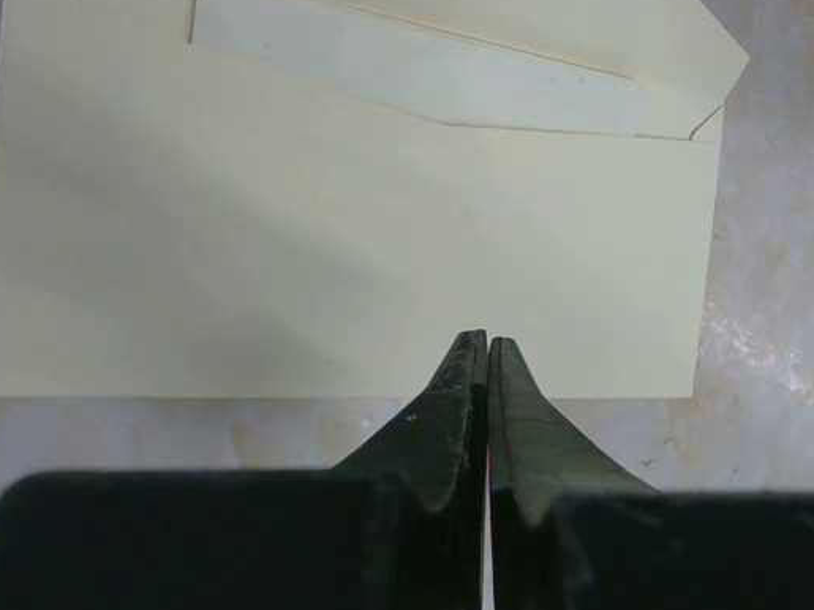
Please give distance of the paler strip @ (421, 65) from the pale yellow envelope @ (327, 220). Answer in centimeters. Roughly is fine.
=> 5 centimeters
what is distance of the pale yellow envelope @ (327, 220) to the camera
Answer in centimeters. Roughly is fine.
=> 19 centimeters
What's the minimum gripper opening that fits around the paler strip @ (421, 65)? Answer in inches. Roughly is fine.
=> 1 inch
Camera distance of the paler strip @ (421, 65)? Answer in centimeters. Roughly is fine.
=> 20 centimeters
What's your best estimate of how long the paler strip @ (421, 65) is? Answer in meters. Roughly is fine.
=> 0.14 meters
